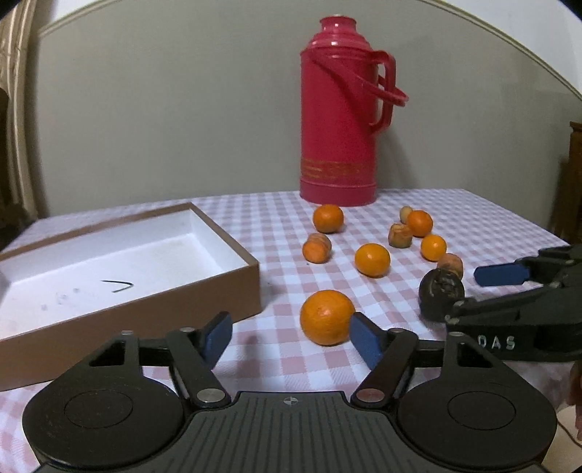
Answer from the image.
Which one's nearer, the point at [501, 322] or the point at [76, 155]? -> the point at [501, 322]
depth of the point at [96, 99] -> about 43.2 cm
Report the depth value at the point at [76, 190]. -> about 51.1 cm
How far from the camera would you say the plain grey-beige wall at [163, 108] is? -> about 48.0 cm
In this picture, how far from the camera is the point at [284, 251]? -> about 31.7 cm
